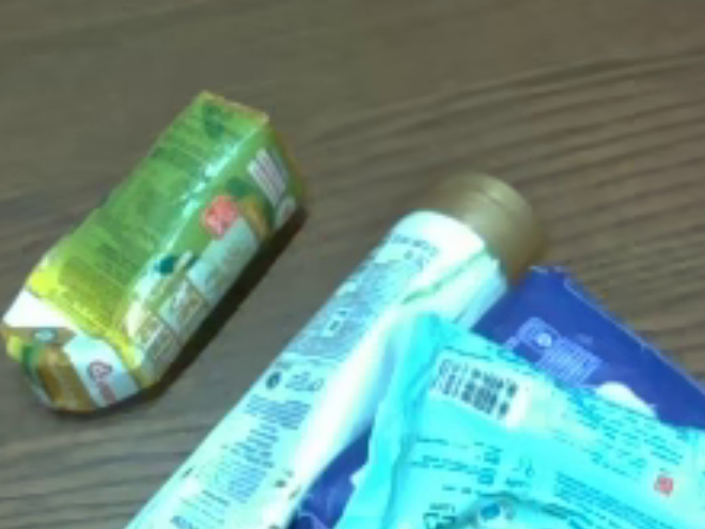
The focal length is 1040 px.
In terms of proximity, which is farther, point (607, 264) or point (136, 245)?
point (607, 264)

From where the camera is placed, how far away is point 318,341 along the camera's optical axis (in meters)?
0.376

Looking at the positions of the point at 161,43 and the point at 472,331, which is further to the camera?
the point at 161,43

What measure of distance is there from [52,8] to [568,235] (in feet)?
0.894

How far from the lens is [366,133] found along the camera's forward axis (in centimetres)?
47.6

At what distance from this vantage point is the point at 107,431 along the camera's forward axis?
0.397 meters

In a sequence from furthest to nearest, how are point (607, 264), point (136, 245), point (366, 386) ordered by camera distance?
point (607, 264) > point (136, 245) > point (366, 386)

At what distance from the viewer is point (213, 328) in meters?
0.423

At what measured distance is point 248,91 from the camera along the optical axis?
0.489 m

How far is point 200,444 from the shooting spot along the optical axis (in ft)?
1.299

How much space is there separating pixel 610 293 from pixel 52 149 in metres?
0.246

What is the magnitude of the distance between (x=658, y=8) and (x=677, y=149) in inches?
3.15

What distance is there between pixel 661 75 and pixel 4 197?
0.959ft

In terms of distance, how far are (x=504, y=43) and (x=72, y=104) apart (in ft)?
0.657

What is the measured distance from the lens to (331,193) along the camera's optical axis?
45.9 cm

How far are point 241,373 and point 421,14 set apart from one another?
20.3 centimetres

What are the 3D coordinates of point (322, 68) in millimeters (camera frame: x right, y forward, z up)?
(-17, 496, 90)

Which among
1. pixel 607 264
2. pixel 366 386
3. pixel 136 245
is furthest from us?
pixel 607 264

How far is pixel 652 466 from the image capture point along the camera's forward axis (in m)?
0.319

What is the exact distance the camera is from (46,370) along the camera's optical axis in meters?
0.369

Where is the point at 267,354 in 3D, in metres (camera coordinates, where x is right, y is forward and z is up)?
(-0.035, 0.417, -0.036)

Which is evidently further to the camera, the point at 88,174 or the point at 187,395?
the point at 88,174

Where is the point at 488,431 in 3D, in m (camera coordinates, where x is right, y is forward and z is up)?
(0.037, 0.314, -0.048)
